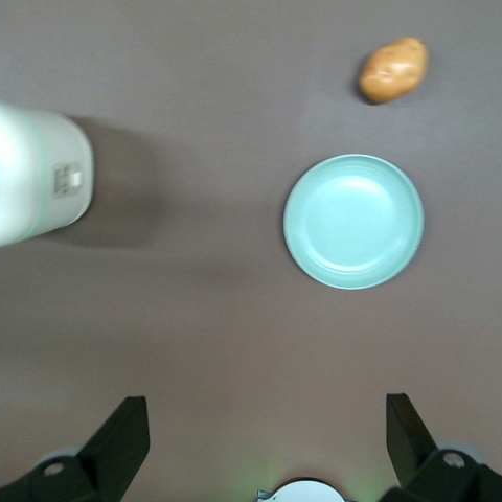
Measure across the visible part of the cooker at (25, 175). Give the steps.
Actual size ~ 14.6 cm
Edges: (25, 110), (25, 240)
Size in pixels = 240 - 110 = 130 px
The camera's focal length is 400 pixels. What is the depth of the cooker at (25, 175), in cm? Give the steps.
Depth = focal length * actual size / size in pixels = 400 * 14.6 / 130 = 44.9 cm
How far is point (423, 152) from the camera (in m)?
0.579
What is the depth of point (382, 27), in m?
0.542
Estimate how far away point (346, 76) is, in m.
0.557
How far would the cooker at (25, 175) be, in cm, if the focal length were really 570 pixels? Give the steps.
Depth = focal length * actual size / size in pixels = 570 * 14.6 / 130 = 64.0 cm
